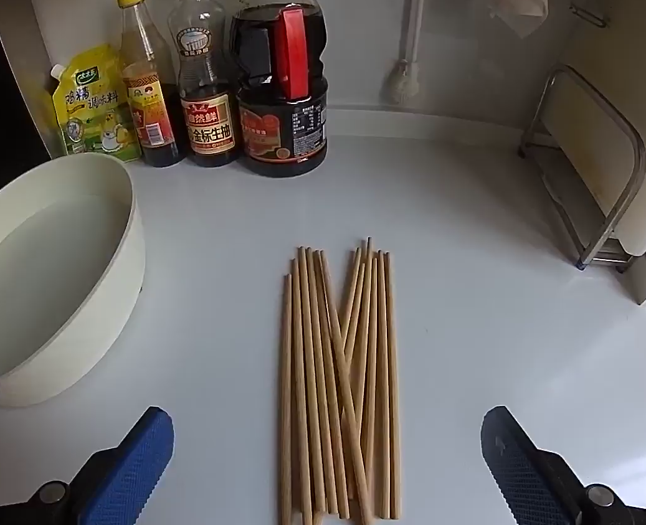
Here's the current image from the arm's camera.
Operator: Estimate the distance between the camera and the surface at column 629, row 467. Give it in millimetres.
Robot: 223
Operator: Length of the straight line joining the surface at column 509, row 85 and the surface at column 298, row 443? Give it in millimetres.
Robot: 491
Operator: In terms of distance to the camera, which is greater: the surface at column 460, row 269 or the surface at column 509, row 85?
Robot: surface at column 509, row 85
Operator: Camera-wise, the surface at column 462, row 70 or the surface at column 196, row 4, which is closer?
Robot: surface at column 196, row 4
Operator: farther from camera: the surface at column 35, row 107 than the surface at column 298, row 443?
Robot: yes
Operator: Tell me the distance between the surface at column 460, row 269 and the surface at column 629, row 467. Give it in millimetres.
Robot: 258
